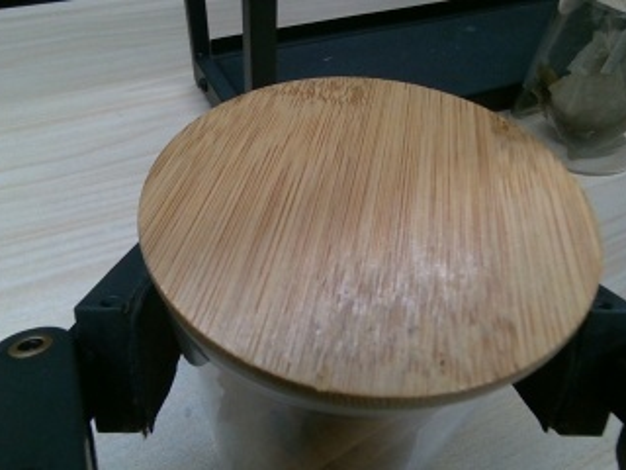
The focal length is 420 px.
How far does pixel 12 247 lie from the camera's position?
165mm

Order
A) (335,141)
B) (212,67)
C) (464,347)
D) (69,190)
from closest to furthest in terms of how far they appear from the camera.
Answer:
(464,347) < (335,141) < (69,190) < (212,67)

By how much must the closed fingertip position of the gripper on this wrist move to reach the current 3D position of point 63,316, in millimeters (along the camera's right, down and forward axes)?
(-94, 23, 33)

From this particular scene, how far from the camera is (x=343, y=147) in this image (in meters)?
0.06

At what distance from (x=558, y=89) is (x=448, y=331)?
20.2cm

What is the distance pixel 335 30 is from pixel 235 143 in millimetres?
238

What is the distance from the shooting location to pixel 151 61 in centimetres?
27.9

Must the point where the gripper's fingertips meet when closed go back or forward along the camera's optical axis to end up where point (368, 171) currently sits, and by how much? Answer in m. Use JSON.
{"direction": "back", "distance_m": 0.053}

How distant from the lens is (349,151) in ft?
0.21

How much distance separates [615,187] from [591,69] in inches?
2.41

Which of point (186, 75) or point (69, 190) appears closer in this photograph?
point (69, 190)

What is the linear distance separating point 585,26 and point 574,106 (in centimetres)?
3.4

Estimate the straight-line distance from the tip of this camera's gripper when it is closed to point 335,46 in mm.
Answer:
192

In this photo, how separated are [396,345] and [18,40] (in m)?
0.37

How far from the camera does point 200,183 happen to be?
0.06 m

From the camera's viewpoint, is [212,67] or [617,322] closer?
[617,322]

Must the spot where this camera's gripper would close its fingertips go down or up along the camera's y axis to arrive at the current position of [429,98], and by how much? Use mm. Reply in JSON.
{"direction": "up", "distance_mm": 30}

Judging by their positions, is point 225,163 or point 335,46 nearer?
point 225,163

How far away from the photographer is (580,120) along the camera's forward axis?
20.2cm

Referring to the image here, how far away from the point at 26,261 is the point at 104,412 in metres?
0.12

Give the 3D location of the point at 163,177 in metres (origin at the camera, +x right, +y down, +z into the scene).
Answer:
(-0.021, -0.008, 0.059)

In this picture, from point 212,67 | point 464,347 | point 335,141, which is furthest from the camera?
point 212,67

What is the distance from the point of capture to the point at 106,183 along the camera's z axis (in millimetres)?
194

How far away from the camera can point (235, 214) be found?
0.177 feet

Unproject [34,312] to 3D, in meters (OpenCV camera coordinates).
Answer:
(-0.100, 0.028, 0.146)

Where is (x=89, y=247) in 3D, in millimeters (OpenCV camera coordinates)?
(-91, 5, 167)

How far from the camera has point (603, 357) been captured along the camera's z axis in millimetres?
69
